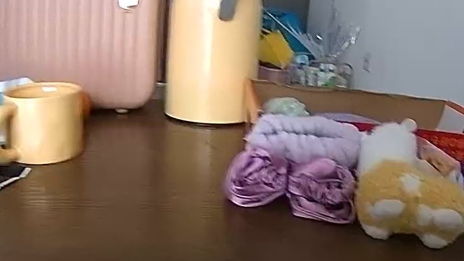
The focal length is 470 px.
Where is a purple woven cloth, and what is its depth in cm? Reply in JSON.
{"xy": [320, 187], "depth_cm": 41.1}
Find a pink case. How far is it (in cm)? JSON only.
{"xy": [61, 16], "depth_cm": 62.7}
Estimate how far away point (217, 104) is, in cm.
67.7
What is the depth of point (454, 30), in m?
1.397
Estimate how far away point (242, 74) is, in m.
0.678
